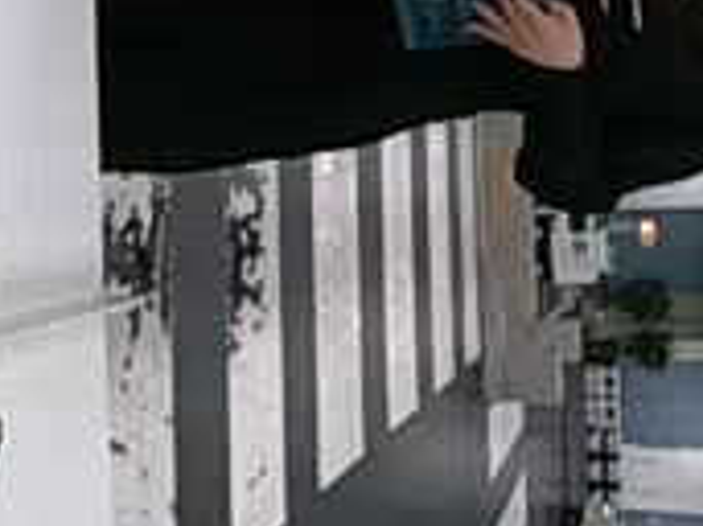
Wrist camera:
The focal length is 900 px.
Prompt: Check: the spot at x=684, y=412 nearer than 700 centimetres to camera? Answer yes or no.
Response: no

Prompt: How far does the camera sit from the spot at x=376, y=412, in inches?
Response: about 159.9 inches

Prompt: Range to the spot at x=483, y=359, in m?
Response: about 6.756 metres

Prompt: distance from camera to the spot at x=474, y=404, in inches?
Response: about 250.2 inches

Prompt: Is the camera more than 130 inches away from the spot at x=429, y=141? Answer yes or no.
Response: yes

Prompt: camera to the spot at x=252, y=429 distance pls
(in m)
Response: about 2.817 metres

